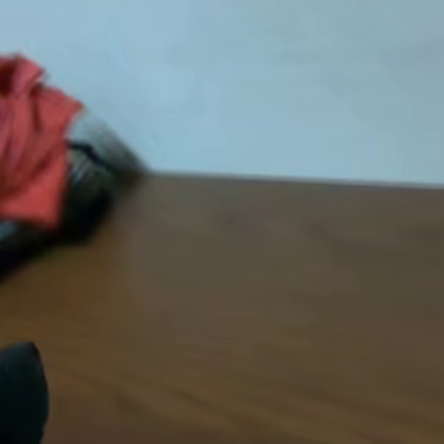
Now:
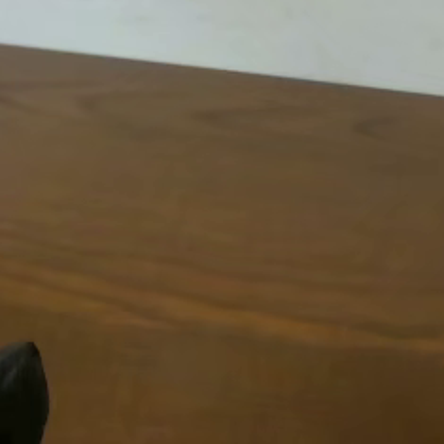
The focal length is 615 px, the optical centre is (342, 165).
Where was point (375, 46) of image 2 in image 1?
out of view
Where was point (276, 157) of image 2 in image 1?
out of view
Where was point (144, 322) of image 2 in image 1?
out of view
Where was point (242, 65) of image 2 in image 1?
out of view
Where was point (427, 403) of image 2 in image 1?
out of view
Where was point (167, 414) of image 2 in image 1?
out of view
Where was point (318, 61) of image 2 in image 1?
out of view
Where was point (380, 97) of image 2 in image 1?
out of view
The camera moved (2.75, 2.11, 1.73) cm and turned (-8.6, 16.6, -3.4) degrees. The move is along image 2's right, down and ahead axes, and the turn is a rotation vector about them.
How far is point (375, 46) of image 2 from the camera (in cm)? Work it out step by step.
Match in image 1: out of view, so can't triangulate
Estimated depth ≈ 57.2 cm
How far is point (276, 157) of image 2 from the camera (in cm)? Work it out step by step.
Match in image 1: out of view, so can't triangulate
Estimated depth ≈ 47.5 cm
